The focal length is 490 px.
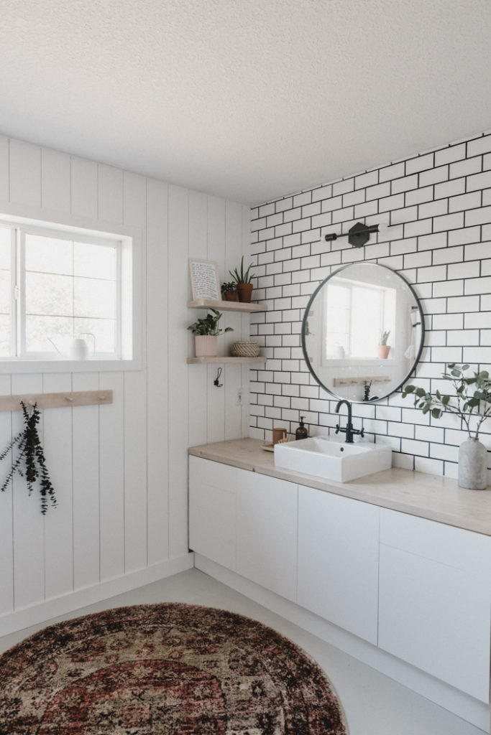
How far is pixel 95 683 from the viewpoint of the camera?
2229 mm

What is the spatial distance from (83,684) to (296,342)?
2.31 meters

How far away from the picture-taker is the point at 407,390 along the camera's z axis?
2.61 meters

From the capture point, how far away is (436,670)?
6.77 ft

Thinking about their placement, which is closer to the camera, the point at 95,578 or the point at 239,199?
the point at 95,578

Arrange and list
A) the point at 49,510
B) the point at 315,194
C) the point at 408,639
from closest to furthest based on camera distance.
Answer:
the point at 408,639, the point at 49,510, the point at 315,194

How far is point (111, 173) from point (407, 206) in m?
1.78

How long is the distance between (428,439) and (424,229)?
1.17 meters

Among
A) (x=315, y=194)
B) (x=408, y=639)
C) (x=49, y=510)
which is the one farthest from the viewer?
(x=315, y=194)

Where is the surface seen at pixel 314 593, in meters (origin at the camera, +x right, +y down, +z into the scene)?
(0.37, 1.20, 2.59)

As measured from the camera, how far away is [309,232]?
3.35 metres

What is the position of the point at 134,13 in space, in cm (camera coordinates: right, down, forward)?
(-37, -118, 163)

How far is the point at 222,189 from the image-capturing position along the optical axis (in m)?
3.39

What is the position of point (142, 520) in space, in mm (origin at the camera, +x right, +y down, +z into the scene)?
(-671, 997, 3193)

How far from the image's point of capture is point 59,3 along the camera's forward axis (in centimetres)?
158

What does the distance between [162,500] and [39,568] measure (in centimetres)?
84

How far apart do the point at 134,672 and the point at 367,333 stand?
86.2 inches

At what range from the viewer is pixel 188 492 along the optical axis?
3.43 metres

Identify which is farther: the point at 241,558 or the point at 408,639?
the point at 241,558

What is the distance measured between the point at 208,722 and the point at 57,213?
8.60ft

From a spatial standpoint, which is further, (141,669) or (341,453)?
(341,453)

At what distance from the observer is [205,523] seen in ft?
10.8

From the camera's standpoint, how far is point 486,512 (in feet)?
6.71
